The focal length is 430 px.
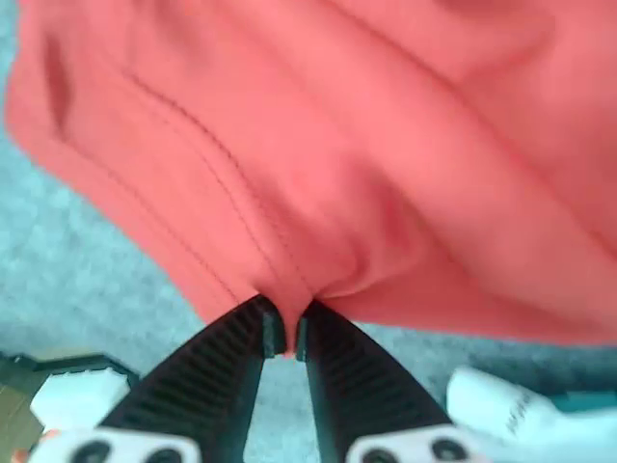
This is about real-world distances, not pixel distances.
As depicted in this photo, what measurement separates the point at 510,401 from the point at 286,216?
0.092m

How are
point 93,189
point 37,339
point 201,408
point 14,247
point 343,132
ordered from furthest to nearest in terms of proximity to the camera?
point 37,339 → point 14,247 → point 93,189 → point 343,132 → point 201,408

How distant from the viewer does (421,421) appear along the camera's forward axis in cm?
8.2

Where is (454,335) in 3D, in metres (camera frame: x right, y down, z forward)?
(0.046, 0.035, 0.147)

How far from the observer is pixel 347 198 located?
0.369 feet

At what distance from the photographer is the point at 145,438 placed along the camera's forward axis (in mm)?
72

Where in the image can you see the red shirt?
(386, 145)

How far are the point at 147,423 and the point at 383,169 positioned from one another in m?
0.074

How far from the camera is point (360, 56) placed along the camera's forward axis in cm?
9.2

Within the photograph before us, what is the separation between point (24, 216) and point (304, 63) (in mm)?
118

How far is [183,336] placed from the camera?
0.182m

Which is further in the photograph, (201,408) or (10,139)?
(10,139)

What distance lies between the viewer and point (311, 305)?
5.00 inches

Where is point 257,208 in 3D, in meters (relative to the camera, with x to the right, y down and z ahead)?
(-0.017, -0.006, 0.120)

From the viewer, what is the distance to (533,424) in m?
0.131

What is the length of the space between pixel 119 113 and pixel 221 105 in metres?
0.027

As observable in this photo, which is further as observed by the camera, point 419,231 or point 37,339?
point 37,339

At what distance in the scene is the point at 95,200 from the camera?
0.132m
